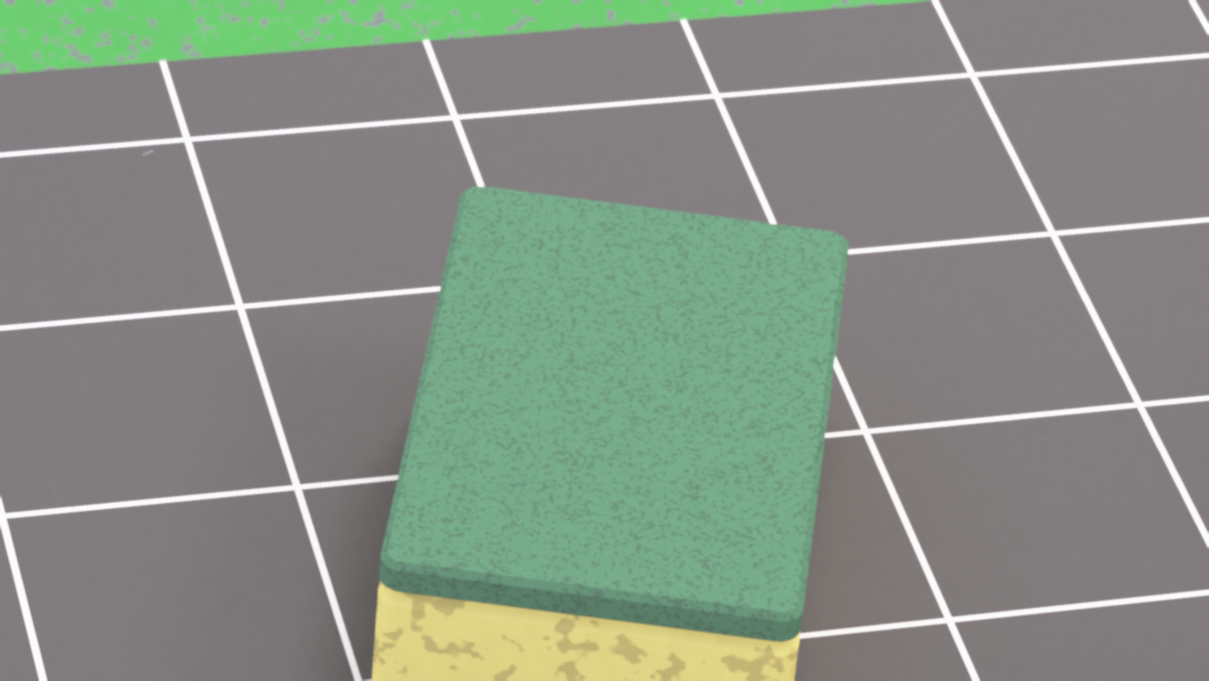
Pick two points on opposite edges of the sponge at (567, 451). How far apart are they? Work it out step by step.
Actual size ~ 6.4 cm
Endpoints: (408, 431), (819, 483)
Size in pixels = sqrt((819 - 408)**2 + (483 - 431)**2) = 414 px
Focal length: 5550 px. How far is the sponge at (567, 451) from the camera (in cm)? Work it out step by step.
Depth = focal length * actual size / size in pixels = 5550 * 6.4 / 414 = 85.8 cm
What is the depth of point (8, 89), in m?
0.983
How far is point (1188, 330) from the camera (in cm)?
95.5
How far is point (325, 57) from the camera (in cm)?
99.9
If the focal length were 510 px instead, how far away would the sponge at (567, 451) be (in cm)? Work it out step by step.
Depth = focal length * actual size / size in pixels = 510 * 6.4 / 414 = 7.9 cm
